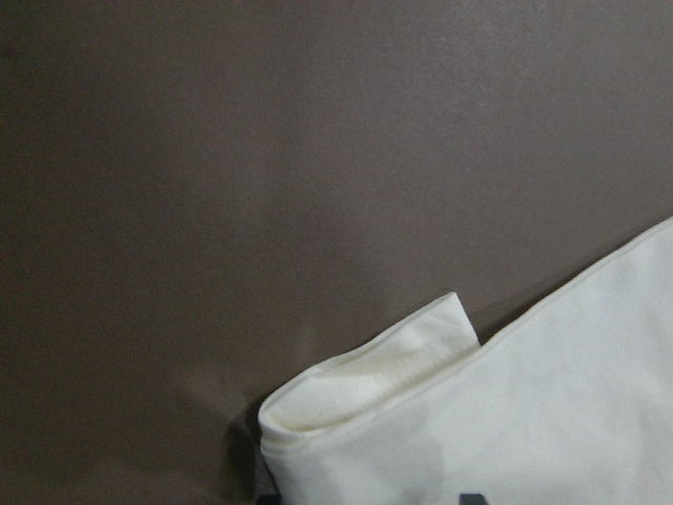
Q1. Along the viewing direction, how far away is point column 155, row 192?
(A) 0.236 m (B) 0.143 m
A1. B

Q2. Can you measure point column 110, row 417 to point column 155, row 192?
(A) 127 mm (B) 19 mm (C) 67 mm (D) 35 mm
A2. C

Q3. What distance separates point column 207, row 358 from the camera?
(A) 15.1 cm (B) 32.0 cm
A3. A

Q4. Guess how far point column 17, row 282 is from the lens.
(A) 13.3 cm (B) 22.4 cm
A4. A

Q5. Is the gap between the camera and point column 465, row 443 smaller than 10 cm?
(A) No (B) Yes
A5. A

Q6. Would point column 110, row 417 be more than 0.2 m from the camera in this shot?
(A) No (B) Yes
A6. A

